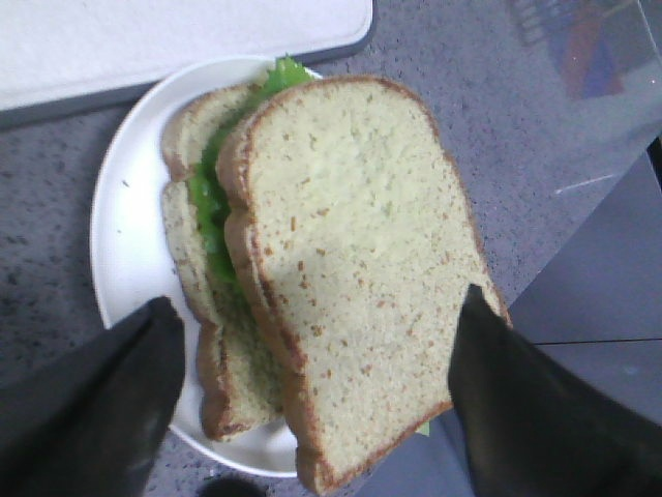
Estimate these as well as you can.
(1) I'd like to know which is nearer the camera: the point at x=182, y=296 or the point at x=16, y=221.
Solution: That would be the point at x=16, y=221.
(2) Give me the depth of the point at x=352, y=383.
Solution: Depth: 0.186 m.
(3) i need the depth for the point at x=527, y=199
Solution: 0.423 m.
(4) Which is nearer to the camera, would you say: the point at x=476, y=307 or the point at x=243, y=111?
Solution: The point at x=476, y=307.
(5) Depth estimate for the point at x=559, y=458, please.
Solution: Looks like 0.075 m.
